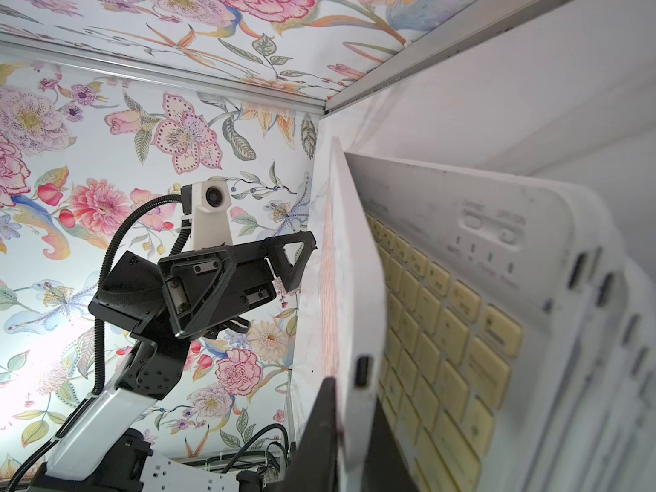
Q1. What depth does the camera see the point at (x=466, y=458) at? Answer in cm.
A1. Roughly 9.7 cm

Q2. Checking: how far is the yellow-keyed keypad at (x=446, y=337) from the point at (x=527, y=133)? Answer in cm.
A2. Roughly 10.0 cm

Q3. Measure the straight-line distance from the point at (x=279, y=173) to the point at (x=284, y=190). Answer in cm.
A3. Roughly 4.4 cm

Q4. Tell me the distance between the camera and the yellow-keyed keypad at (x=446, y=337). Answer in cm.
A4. Roughly 10.8 cm

